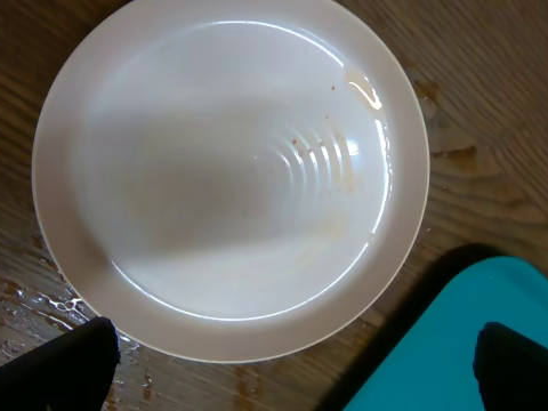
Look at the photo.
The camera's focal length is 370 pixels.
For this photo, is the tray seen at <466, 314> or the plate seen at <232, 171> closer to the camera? the plate
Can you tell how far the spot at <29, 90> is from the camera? 6.9 in
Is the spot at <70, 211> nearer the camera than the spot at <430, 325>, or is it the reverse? the spot at <70, 211>
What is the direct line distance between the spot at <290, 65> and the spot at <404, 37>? 2.8 in
